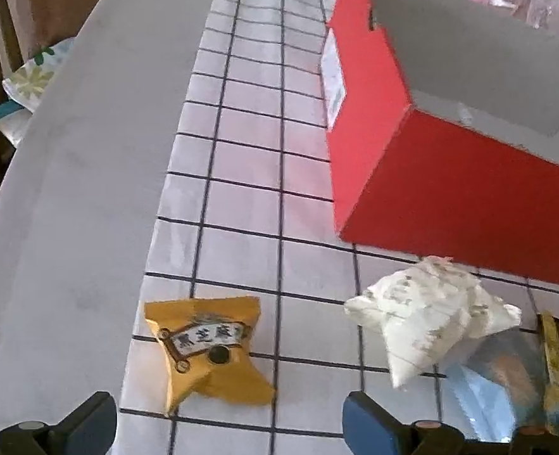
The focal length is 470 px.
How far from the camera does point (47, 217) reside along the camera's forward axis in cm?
26.0

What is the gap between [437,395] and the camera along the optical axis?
0.247 m

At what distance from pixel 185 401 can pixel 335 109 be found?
0.234m

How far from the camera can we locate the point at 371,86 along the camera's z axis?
27.0 centimetres

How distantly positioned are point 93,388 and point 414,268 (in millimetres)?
177

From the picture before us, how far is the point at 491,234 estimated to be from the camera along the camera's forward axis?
281 millimetres

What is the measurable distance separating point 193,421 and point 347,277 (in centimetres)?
12.6

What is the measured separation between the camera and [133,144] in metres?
0.312

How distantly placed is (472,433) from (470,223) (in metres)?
0.124

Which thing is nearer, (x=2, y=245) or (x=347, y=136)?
(x=2, y=245)

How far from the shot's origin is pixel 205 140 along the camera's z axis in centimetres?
32.6

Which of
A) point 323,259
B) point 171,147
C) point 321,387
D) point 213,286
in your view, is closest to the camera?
point 321,387

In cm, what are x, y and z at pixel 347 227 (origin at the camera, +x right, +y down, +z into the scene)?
(4.1, 0.0, 28.6)

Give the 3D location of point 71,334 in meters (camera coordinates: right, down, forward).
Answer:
(-0.105, 0.053, 0.220)

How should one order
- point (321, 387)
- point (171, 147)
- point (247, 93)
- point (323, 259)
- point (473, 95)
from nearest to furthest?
point (321, 387), point (323, 259), point (171, 147), point (247, 93), point (473, 95)

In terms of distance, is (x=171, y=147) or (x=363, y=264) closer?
(x=363, y=264)

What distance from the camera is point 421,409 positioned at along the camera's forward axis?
239 mm

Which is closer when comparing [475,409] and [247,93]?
[475,409]

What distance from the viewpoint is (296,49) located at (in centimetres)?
43.3

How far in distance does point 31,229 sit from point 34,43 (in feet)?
1.873

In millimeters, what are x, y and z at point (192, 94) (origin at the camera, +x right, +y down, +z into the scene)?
(-66, -104, 354)

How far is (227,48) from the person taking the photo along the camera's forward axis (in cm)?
40.8

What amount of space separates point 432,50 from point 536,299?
0.236 meters
